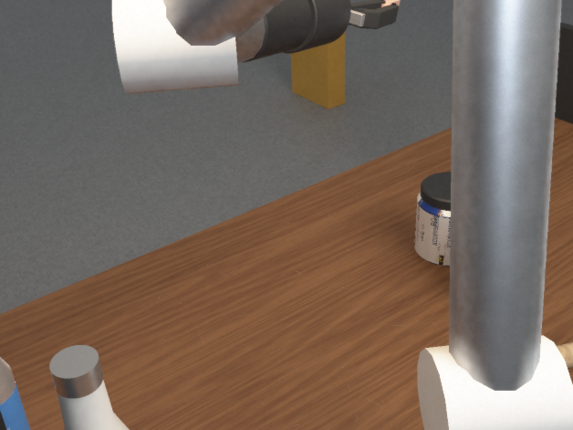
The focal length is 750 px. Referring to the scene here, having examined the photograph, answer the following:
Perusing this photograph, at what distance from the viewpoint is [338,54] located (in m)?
2.881

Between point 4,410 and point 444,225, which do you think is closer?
point 4,410

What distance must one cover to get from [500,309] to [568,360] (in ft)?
1.100

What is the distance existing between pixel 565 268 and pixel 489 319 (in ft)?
1.608

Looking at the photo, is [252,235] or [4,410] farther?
[252,235]

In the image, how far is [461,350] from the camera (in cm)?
48.8

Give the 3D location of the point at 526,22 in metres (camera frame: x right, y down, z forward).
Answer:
(0.129, -0.103, 0.403)

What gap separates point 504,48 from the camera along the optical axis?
409 mm

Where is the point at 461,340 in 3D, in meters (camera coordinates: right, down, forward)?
(0.113, 0.081, 0.486)

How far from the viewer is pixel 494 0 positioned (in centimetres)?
40.3

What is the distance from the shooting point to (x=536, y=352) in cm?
48.6

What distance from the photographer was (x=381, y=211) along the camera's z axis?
1038mm

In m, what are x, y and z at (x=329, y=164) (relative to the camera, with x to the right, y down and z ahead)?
(0.149, -0.173, 2.584)

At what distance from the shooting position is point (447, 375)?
487 mm

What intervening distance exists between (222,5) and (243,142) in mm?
2257

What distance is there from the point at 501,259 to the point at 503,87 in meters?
0.104

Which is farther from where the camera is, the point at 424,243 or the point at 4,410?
the point at 424,243

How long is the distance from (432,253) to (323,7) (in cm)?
37.1

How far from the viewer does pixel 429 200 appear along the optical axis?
2.911 ft

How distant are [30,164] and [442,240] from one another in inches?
82.62

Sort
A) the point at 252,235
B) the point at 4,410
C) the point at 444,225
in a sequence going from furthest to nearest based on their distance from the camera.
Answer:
the point at 252,235, the point at 444,225, the point at 4,410

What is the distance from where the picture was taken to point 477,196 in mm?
444

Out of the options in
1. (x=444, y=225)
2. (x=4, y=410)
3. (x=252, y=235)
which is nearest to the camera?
(x=4, y=410)
